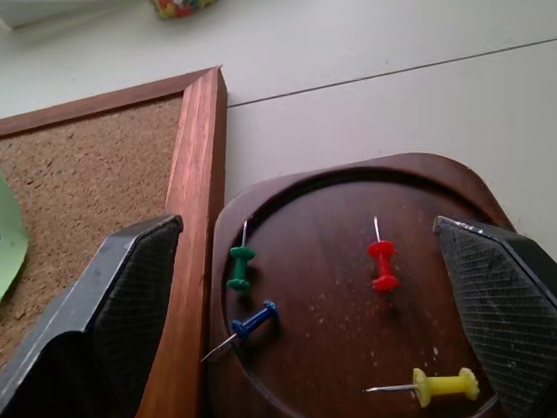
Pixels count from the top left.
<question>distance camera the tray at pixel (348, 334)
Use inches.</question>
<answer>I'd say 4.0 inches.</answer>
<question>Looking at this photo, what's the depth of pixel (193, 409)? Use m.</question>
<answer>0.091 meters.</answer>
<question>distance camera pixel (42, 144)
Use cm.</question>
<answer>Estimated at 18.7 centimeters.</answer>
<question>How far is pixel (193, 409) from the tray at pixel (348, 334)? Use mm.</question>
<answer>About 46 millimeters, straight-line.</answer>
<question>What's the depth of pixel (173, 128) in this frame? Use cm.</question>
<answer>17.2 centimeters or so.</answer>
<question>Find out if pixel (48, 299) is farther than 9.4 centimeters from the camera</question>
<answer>Yes</answer>
